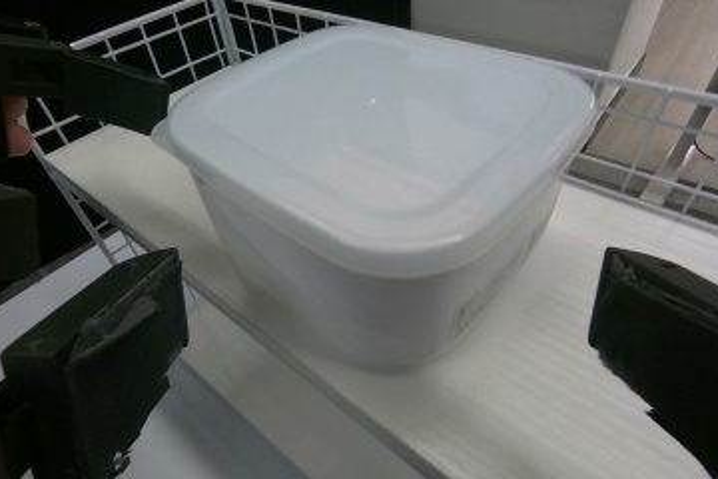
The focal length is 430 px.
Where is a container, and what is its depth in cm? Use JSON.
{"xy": [377, 170], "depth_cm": 12.6}
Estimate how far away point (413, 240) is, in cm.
10.4
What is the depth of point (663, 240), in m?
0.179
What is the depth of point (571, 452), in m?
0.125
